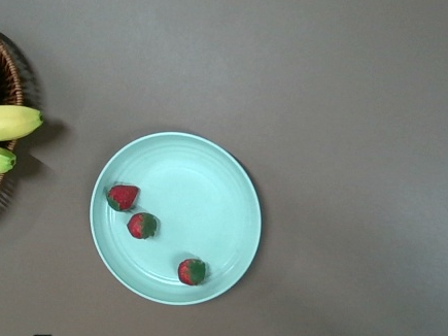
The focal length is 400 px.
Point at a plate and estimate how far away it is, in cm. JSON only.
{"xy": [219, 176], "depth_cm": 45.5}
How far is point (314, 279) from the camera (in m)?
0.460
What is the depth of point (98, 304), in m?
0.520
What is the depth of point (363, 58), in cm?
41.2
